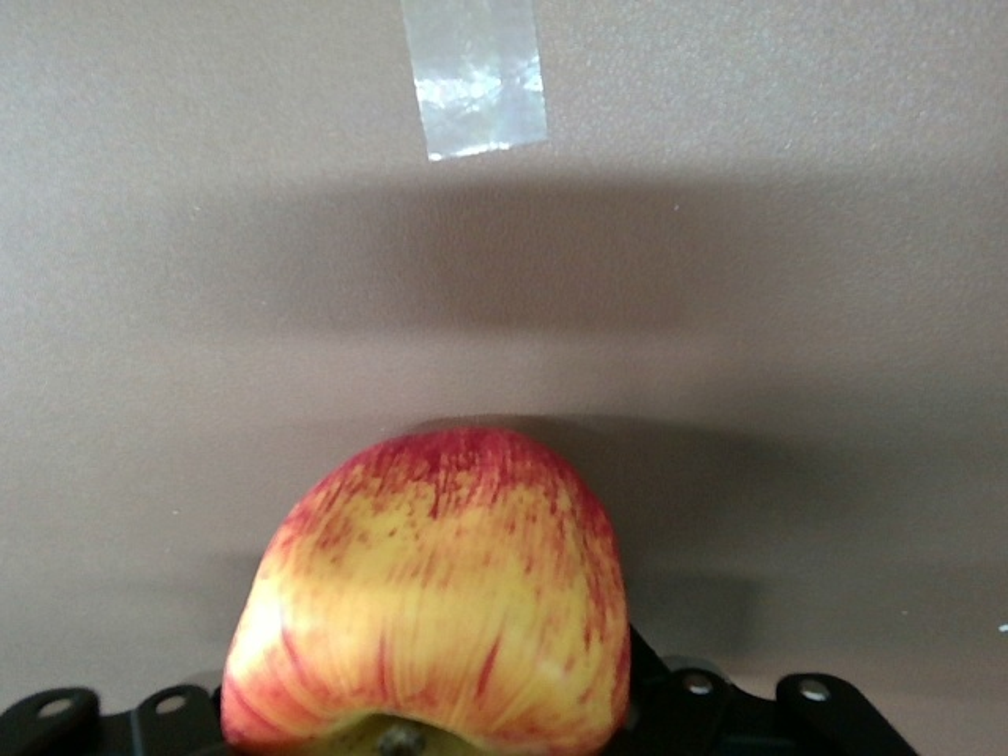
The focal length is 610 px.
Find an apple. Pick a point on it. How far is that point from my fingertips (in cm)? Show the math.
Where the fingertips would meet: at (470, 615), depth ≈ 16.4 cm
Apple: at (435, 607), depth ≈ 8.3 cm
Forward = object depth - fingertip depth = 8.3 - 16.4 = -8.1 cm
Right of the fingertips ≈ 0.0 cm
Down from the fingertips ≈ -3.2 cm
Distance = sqrt(forward^2 + right^2 + down^2) = sqrt((-8.1)^2 + 0.0^2 + (-3.2)^2) = 8.7 cm
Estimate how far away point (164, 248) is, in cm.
13.0
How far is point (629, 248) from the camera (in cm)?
11.8
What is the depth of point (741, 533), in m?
0.134
